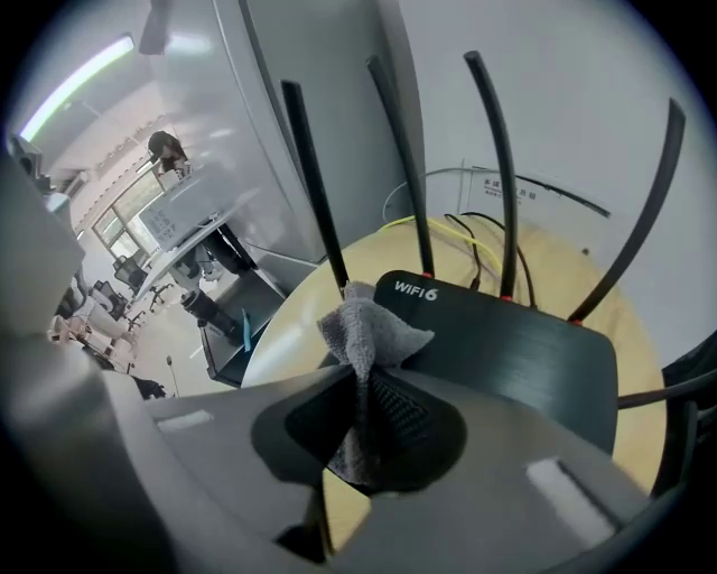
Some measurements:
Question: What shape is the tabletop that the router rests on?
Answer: Round

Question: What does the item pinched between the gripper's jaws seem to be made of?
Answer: It seems to be made of soft fabric.

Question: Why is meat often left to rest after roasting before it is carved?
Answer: Resting helps the meat keep more of its juices when it is cut.

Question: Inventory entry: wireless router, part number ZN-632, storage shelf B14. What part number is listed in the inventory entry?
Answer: ZN-632

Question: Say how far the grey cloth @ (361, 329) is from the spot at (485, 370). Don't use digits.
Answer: ninety-one millimetres

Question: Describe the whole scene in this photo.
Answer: A gripper holds a piece of cloth next to a black router with upright antennas on a round light-coloured surface. Behind it is a bright indoor room with office chairs, windows and a person in the background. Cables run behind the router near a pale wall.

